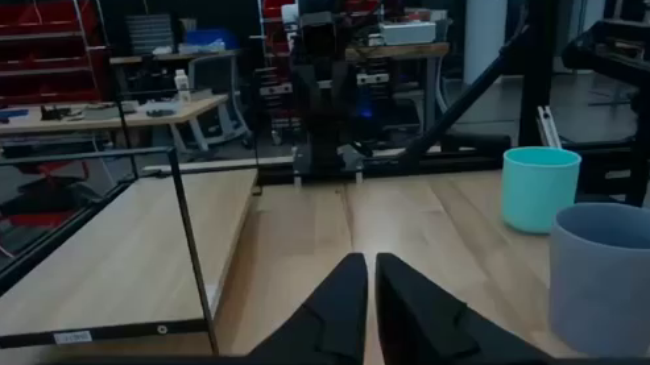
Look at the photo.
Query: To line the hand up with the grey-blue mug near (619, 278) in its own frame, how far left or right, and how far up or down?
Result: right: 7.3 inches, down: 3.7 inches
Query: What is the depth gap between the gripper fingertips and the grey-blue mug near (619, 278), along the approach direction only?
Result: ~6.5 inches
